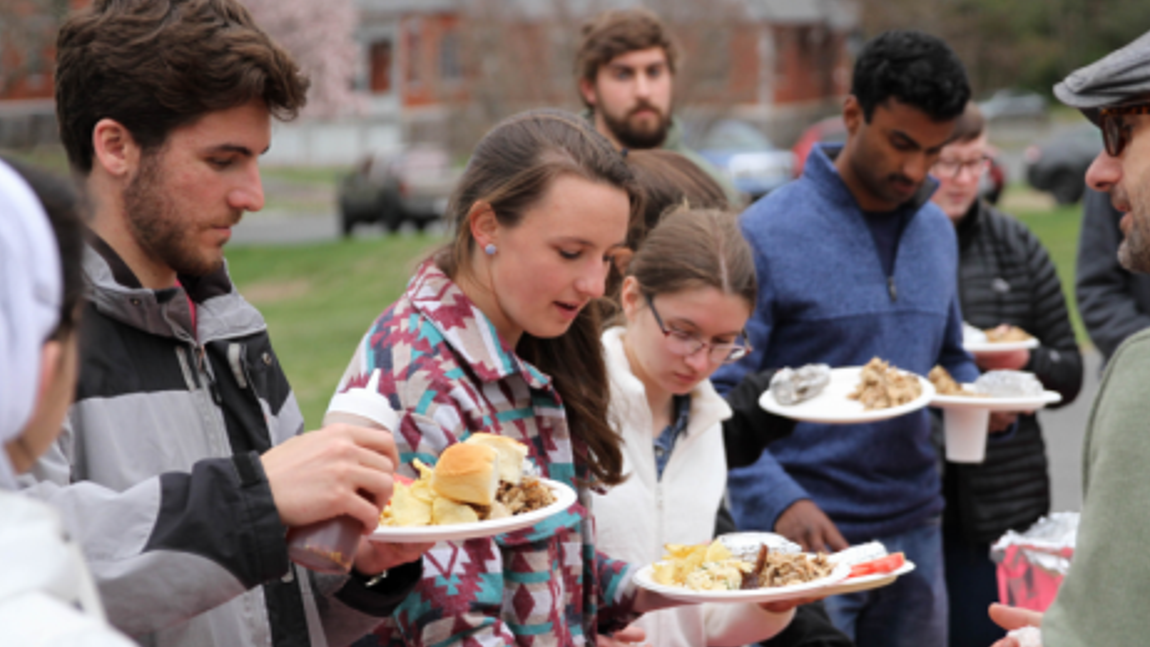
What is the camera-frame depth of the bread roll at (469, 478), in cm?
241.0
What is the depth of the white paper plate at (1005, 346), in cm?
479.3
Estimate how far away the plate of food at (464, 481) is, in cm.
242.2
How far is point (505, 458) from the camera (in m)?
2.543
